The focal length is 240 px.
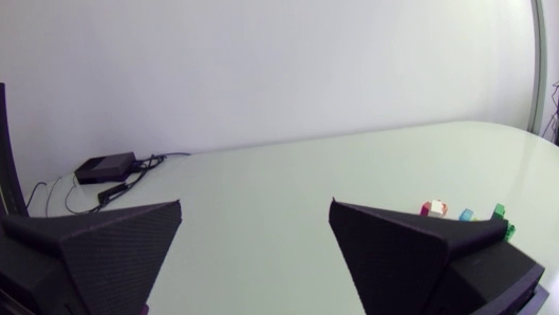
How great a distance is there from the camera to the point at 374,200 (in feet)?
1.555

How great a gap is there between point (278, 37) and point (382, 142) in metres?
0.441

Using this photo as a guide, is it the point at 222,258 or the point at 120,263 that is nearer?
the point at 120,263

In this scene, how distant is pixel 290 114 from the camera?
2.441ft

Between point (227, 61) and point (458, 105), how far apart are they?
88.6 cm

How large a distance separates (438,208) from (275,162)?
0.448 meters

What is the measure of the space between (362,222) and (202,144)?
0.750 metres

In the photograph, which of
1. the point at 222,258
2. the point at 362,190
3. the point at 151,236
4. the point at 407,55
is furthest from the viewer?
the point at 407,55

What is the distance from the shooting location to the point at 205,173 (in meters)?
0.657

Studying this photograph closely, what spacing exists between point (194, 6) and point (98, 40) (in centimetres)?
36.6

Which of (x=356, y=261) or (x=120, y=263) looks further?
(x=356, y=261)

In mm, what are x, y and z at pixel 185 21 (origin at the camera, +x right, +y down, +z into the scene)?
(-268, -398, 583)

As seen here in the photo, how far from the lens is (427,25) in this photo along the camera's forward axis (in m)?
0.616

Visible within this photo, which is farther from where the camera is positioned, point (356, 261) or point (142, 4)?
point (142, 4)

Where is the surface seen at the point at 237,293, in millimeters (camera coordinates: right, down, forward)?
(-58, 207, 319)

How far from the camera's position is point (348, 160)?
0.633 m

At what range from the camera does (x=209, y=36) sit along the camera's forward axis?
2.013 ft

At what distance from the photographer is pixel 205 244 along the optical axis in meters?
0.417

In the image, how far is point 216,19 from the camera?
59.1 cm

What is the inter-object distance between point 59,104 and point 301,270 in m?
1.035

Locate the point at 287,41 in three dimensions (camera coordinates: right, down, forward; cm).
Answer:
(3.1, -33.3, 63.9)

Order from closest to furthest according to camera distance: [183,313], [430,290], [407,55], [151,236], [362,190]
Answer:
[430,290] → [151,236] → [183,313] → [362,190] → [407,55]

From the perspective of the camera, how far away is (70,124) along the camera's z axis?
689 mm
